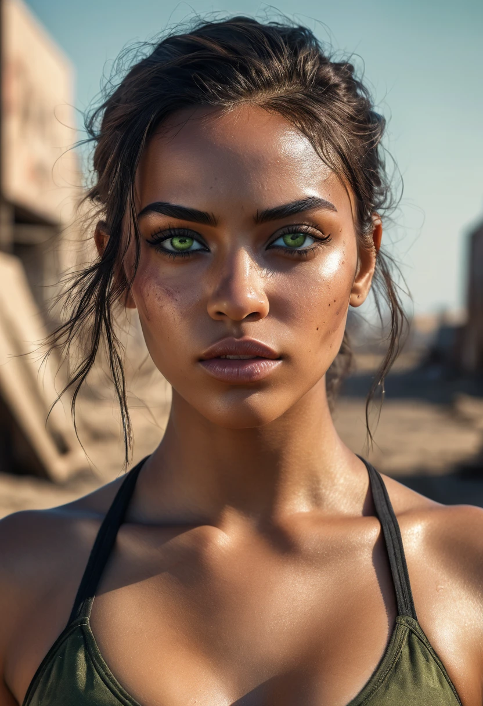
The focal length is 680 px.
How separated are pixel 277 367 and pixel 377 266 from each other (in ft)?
2.06

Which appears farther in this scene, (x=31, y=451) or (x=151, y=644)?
(x=31, y=451)

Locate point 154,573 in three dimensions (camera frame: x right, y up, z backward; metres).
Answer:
(-0.19, -0.48, -1.48)

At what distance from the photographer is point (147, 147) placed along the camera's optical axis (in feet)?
4.90

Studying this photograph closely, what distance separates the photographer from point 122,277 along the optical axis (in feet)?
5.15

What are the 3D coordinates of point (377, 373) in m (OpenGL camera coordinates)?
(0.35, -0.05, -1.76)

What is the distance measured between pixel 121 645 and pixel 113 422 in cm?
933

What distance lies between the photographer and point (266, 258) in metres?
1.39

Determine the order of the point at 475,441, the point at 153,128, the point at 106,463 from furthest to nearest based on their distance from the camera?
the point at 475,441 → the point at 106,463 → the point at 153,128

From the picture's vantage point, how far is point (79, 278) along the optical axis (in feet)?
5.24

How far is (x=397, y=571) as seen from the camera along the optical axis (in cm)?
143

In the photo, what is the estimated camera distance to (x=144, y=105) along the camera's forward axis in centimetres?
149

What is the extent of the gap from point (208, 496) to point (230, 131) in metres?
0.82

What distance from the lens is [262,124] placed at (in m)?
1.42

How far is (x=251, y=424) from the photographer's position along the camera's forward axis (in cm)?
137

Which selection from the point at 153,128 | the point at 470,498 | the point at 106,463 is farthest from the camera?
the point at 106,463

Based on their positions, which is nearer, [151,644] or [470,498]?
[151,644]

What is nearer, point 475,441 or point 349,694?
point 349,694

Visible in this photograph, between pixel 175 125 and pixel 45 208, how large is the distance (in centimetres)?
1464

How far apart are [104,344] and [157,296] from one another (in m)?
0.34

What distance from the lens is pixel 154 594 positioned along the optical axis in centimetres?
144

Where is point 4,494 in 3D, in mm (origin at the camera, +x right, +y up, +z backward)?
(-2157, -1294, -6203)

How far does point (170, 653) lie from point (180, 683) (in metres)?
0.06
